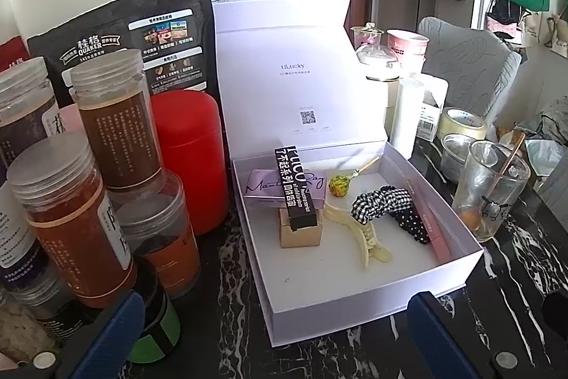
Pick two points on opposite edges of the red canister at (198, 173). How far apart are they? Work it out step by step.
Real size ≈ 16.4 cm
Opposite edges: (181, 90), (210, 230)
Size in pixels = √((210 - 181)² + (230 - 90)²) = 143 px
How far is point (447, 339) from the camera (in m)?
0.077
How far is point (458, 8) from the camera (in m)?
1.658
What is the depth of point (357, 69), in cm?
46.1
